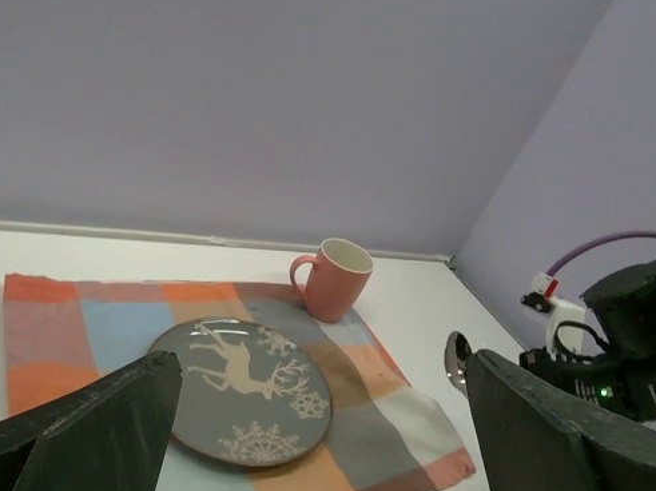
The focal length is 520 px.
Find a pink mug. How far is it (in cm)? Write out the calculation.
Location: (341, 271)
Edge pixels: (306, 308), (350, 241)
Size in the image = sqrt((350 - 306)**2 + (308 - 241)**2) = 80 px
Physical size ~ 11.7 cm
Distance from the camera = focal length * physical size / size in the image = 520 * 11.7 / 80 = 76.0 cm
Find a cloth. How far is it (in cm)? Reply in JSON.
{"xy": [390, 451], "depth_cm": 61.1}
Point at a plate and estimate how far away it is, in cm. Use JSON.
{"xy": [254, 398], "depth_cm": 58.6}
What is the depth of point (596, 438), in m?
0.08
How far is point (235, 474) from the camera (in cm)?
50.5
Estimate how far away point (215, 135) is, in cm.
73.2
